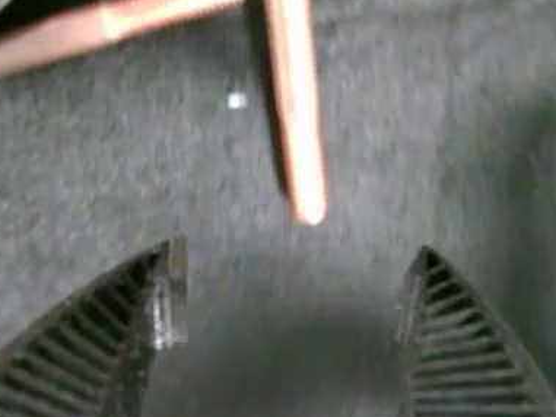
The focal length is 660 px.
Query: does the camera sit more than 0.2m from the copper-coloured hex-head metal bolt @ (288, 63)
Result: Nope.
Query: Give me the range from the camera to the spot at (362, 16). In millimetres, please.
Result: ~147mm.
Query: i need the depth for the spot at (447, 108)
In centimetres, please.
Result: ~15.9cm.
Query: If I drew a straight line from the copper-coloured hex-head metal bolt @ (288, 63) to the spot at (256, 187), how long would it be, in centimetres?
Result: ~3.5cm.
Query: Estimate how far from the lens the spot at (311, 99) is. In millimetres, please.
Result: ~152mm.
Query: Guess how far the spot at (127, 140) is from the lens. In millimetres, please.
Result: ~160mm.
